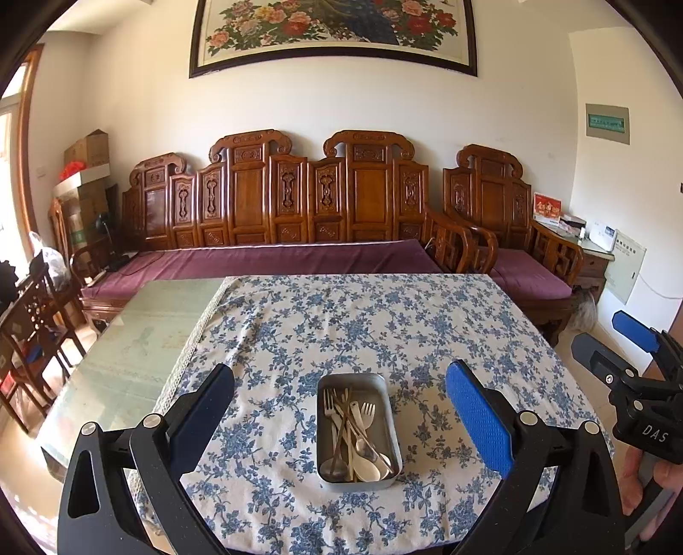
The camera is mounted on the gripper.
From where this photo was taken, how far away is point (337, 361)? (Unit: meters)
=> Somewhere near 0.563 m.
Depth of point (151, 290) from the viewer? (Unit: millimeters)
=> Somewhere near 807 mm.
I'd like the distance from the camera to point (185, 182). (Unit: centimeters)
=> Point (185, 182) sits about 135.8 cm away.
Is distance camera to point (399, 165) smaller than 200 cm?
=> Yes
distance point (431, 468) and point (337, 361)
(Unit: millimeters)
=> Somewhere around 304 mm.
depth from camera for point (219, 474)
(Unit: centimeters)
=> Its depth is about 31.7 cm.
